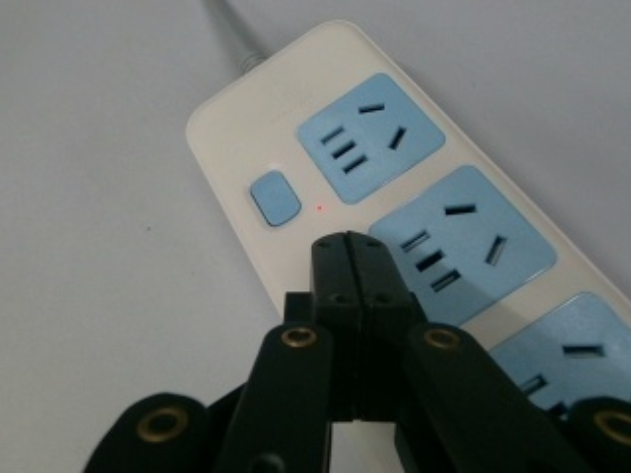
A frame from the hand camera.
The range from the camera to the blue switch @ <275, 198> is 13 centimeters.
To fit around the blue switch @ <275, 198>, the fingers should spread 1 centimeter.
